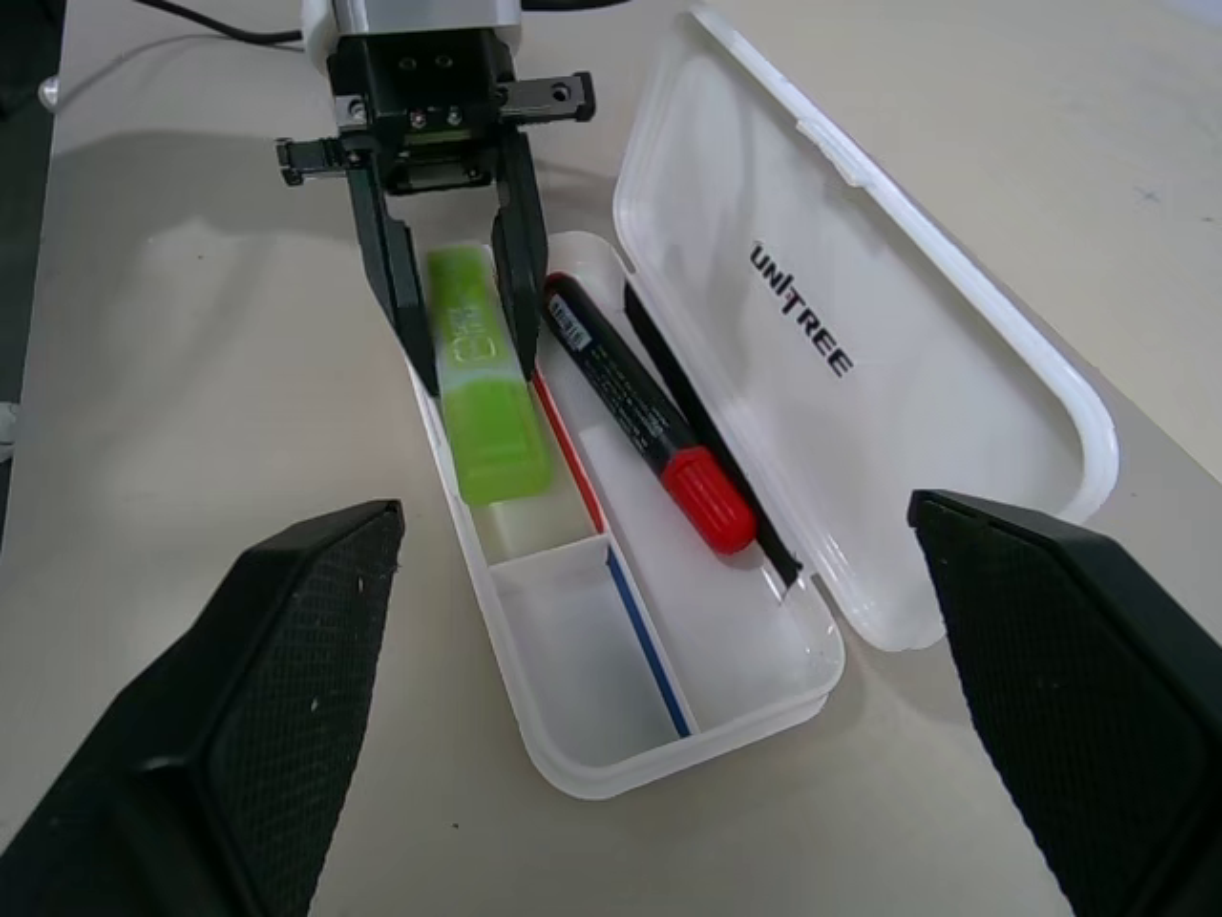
<question>Estimate the real-world distance between the green highlighter at (499, 449) and the red marker at (684, 467). (Unit: cm) Roughly is fine. Reply in plain English.</question>
<answer>Around 6 cm, point to point.</answer>
<question>Would a 6 cm slot accommodate the green highlighter widthwise?</question>
<answer>Yes</answer>
